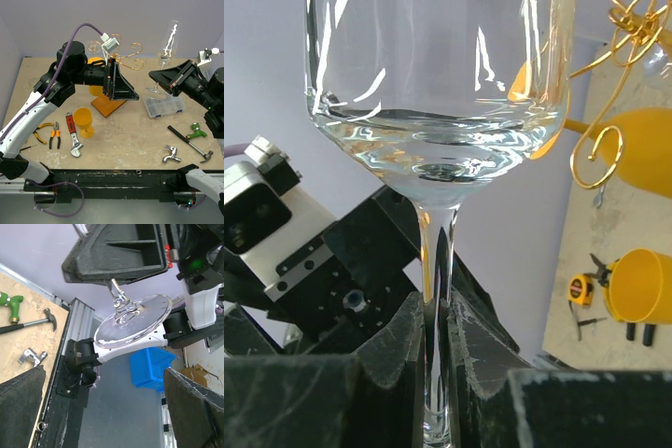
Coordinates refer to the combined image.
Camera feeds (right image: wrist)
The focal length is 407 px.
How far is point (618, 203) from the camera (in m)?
0.768
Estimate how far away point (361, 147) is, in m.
0.101
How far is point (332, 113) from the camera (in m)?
0.101
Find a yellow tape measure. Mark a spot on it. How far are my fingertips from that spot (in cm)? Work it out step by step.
Where the fingertips would meet: pixel (437, 301), depth ≈ 14.8 cm
Yellow tape measure: pixel (579, 290), depth ≈ 80.3 cm
Ahead = object depth − fingertip depth = 80.3 − 14.8 = 65.5 cm
Right of the fingertips ≈ 27.3 cm
Down from the fingertips ≈ 9.5 cm
Straight-line distance = √(ahead² + right² + down²) = √(65.5² + 27.3² + 9.5²) = 71.6 cm
